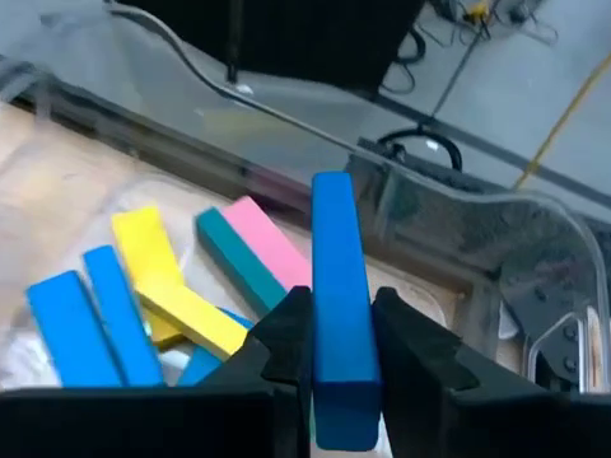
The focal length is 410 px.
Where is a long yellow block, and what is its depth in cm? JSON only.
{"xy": [171, 299], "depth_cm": 19.4}
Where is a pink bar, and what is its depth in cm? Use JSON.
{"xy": [273, 248], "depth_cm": 24.1}
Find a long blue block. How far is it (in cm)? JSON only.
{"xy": [346, 363], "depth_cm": 8.7}
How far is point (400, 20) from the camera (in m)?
1.26
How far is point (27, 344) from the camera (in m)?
0.20
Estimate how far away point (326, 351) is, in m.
0.09
